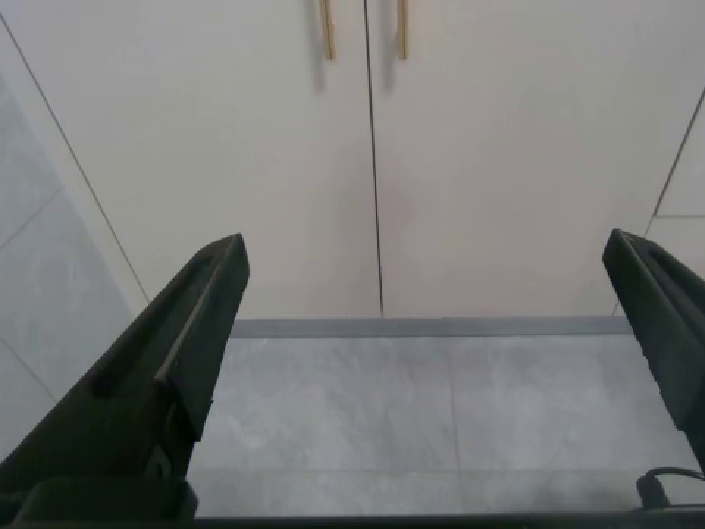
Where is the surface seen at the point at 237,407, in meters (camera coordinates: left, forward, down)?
(0.210, 0.910, 0.264)

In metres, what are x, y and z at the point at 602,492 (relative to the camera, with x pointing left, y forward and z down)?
(-0.401, 0.733, 0.366)

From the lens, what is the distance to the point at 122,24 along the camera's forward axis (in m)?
0.556

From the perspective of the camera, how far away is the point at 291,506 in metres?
0.771

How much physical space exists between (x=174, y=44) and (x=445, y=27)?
309mm

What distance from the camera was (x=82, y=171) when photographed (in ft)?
2.259

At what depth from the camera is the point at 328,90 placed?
59.6cm

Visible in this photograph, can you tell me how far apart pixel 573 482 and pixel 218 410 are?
2.070ft

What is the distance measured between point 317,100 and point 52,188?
380 millimetres

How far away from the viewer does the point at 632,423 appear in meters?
0.808

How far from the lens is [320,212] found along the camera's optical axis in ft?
2.372

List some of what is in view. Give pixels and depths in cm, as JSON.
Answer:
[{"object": "cabinet doors", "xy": [364, 147], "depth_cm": 64.6}]

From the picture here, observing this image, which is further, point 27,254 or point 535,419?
point 535,419

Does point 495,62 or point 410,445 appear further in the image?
point 410,445

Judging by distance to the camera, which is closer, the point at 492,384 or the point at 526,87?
the point at 526,87

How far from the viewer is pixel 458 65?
0.564m

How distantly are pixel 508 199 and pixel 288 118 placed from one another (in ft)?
1.078

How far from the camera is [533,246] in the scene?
0.752 m
